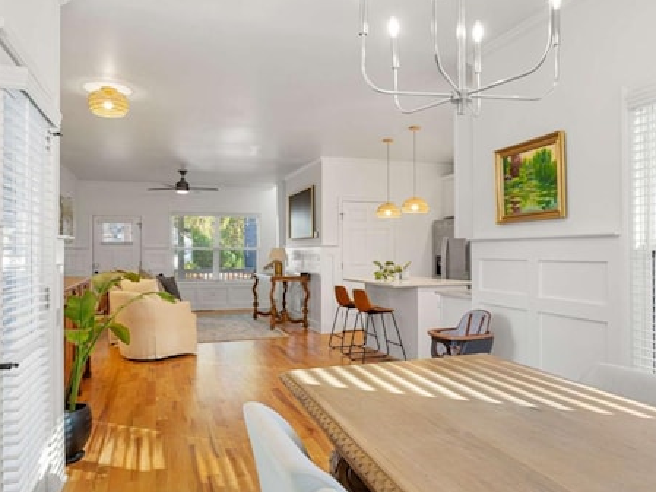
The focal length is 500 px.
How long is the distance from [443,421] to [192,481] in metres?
1.78

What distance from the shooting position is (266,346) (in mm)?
6332

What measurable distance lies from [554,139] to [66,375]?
12.7 feet

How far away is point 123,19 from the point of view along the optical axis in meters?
3.03

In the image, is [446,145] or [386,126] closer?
[386,126]

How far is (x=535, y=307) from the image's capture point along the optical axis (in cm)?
300

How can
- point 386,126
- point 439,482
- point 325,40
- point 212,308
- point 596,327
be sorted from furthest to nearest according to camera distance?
point 212,308 → point 386,126 → point 325,40 → point 596,327 → point 439,482

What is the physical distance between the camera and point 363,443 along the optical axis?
3.92ft

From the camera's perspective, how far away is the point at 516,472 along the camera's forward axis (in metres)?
1.01

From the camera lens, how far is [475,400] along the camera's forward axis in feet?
5.02

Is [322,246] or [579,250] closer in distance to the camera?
[579,250]

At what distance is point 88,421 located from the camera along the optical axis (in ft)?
9.95

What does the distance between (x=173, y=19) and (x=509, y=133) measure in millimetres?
2190

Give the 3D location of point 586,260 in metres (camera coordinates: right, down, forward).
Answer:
(1.38, 0.08, 2.65)

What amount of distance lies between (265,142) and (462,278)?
3339 mm

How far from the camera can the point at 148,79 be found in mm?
4062

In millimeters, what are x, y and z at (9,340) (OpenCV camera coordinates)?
(-1162, 347, 1882)

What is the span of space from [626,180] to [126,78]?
3592 millimetres

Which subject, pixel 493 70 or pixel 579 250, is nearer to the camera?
pixel 579 250

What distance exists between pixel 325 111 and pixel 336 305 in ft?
11.0

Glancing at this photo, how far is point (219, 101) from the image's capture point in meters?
4.64

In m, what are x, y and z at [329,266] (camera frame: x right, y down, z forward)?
(0.03, 0.30, 7.48)

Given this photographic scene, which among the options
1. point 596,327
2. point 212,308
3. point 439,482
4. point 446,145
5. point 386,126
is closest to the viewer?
point 439,482
